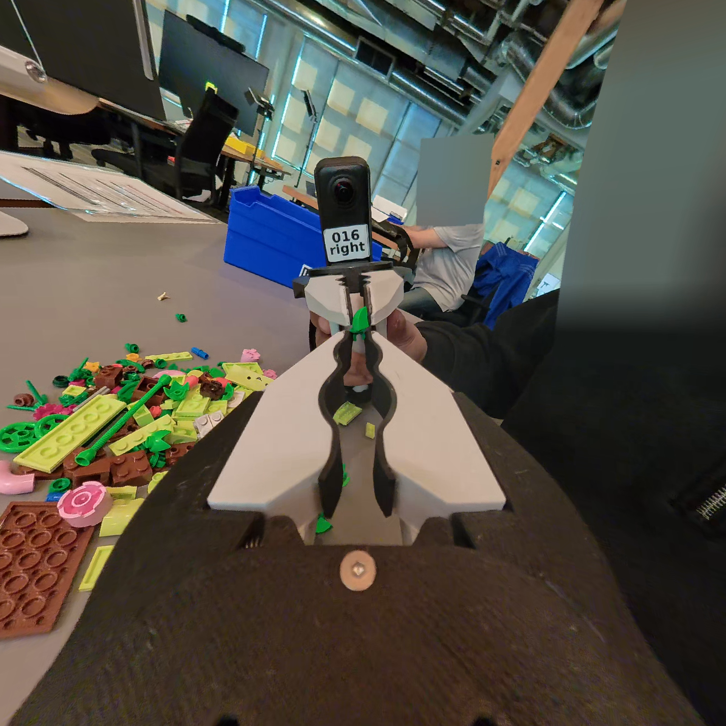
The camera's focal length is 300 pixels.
* **the spot at pixel (255, 470) z-depth:** 7.1 centimetres.
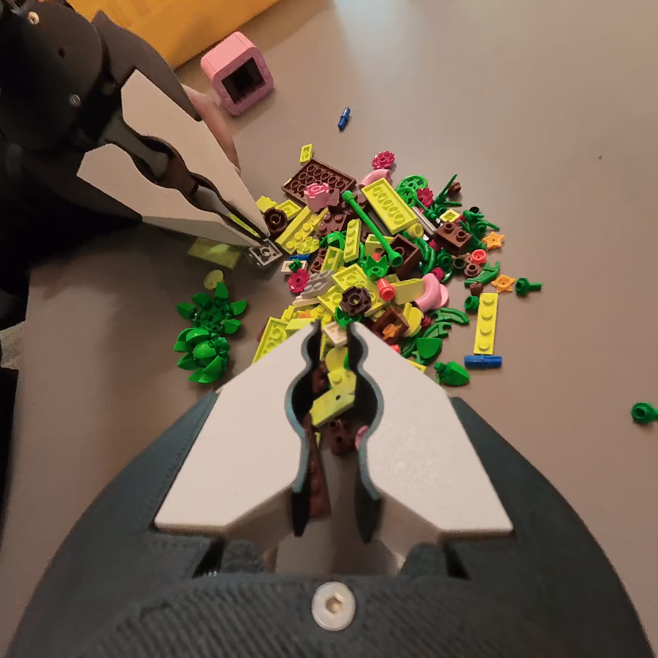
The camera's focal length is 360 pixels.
* **the pink cube @ (237, 72) z-depth:** 33.7 centimetres.
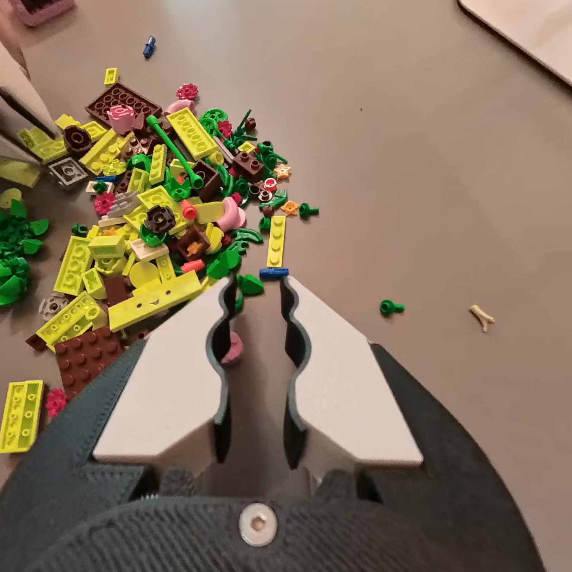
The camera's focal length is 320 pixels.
* **the spot at pixel (59, 113) z-depth:** 22.7 centimetres.
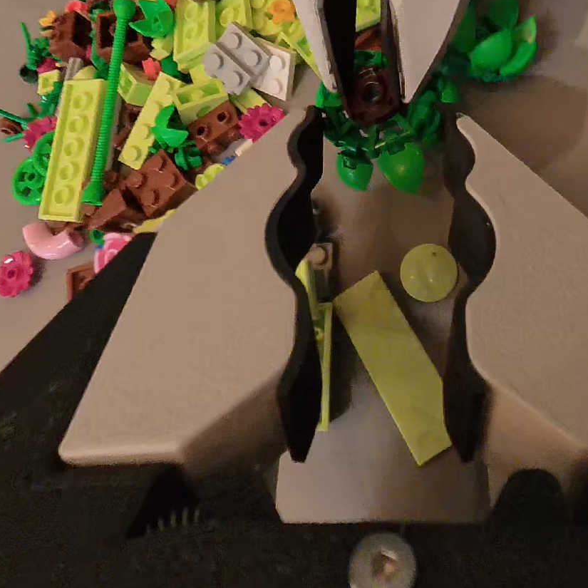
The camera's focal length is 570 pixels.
* **the lime tile @ (394, 369) z-depth:** 15.6 centimetres.
